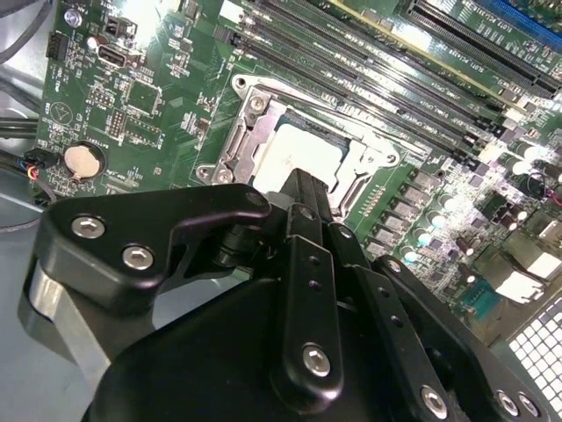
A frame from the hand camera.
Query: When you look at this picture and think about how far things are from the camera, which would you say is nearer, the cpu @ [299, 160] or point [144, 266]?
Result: Point [144, 266]
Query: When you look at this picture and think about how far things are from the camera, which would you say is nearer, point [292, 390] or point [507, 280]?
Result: Point [292, 390]
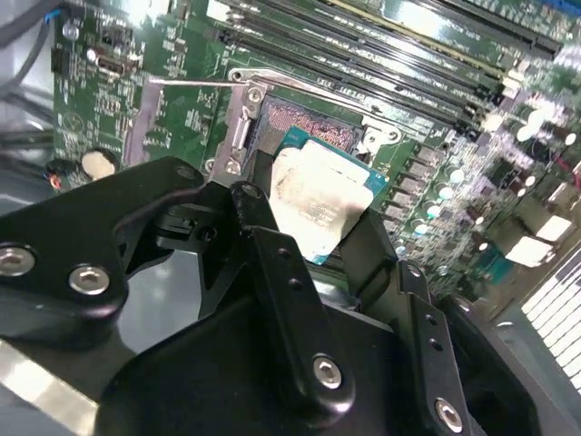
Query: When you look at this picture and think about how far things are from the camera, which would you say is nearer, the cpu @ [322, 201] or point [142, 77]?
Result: The cpu @ [322, 201]
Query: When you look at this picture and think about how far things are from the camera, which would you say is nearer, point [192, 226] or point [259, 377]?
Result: Point [259, 377]
